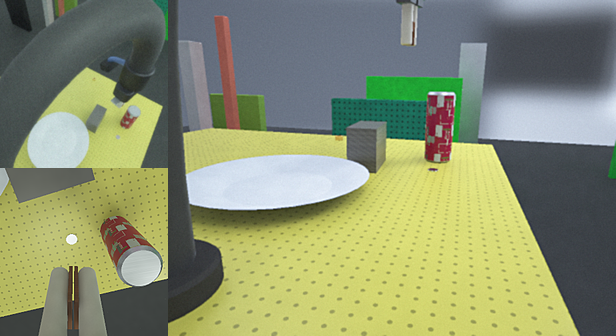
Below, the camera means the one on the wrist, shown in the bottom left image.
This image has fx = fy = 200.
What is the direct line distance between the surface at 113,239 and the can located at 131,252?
4.9 cm
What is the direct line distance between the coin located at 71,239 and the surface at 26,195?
12.9 cm
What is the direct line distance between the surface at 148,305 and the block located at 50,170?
121.0 cm
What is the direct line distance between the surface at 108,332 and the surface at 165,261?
107.8 cm
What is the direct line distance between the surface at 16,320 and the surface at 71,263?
103.6 cm
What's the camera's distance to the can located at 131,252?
22.6 cm
